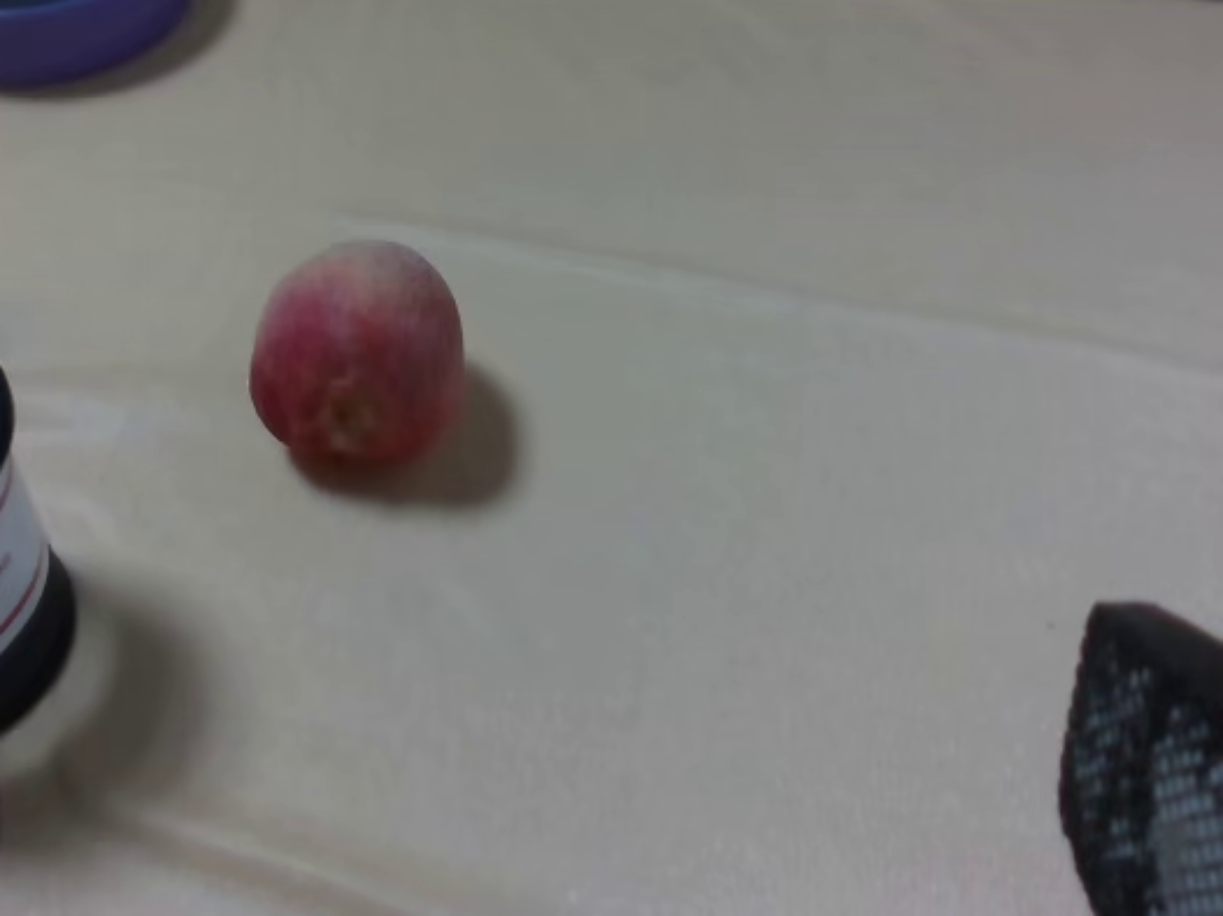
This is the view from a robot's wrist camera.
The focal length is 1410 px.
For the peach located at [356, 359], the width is 0.065 m.
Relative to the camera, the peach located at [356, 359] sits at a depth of 0.426 m.
